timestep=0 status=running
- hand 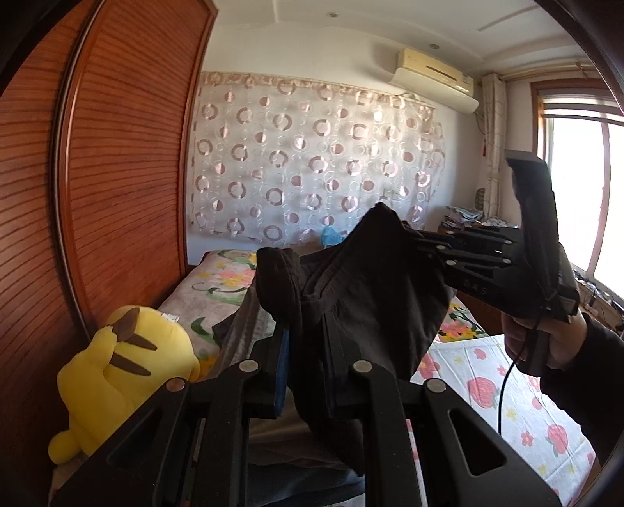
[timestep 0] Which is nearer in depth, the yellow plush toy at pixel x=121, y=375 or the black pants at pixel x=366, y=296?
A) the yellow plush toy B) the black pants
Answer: B) the black pants
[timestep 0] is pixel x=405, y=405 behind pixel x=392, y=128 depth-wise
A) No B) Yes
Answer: A) No
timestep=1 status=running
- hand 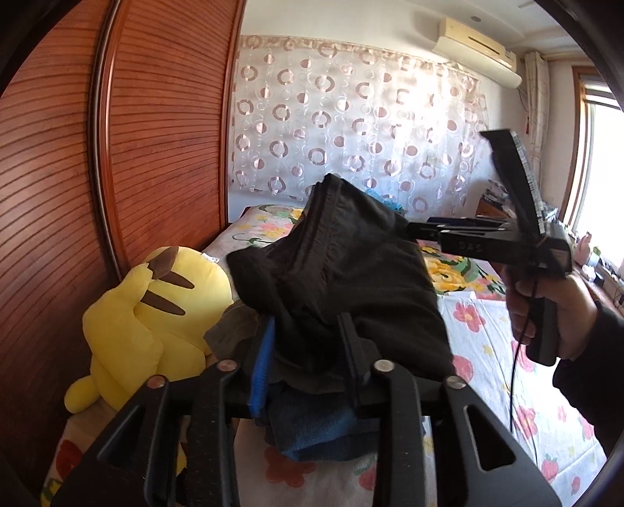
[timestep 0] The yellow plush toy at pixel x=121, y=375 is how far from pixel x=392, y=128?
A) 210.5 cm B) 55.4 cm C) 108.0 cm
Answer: A) 210.5 cm
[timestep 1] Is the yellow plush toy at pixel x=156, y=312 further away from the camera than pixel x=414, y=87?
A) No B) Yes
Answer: A) No
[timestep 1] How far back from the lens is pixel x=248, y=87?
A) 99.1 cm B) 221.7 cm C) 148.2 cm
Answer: C) 148.2 cm
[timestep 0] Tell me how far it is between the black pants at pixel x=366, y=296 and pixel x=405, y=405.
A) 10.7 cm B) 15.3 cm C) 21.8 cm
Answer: A) 10.7 cm
